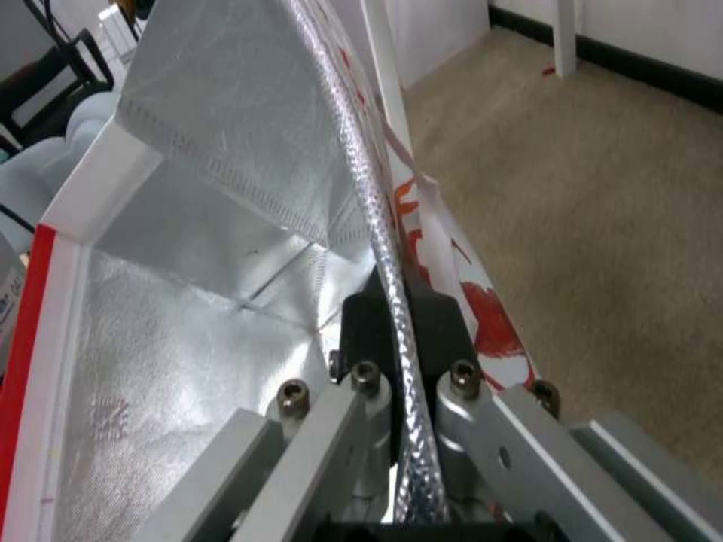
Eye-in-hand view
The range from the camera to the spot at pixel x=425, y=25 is 1.332 m.
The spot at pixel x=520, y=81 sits 1.126 m from the camera.
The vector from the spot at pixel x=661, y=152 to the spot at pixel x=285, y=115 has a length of 0.912 m.
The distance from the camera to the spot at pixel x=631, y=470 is 0.068 m.
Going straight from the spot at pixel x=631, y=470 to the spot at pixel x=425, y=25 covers 1.465 m.
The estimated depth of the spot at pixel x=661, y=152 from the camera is 0.781 m.
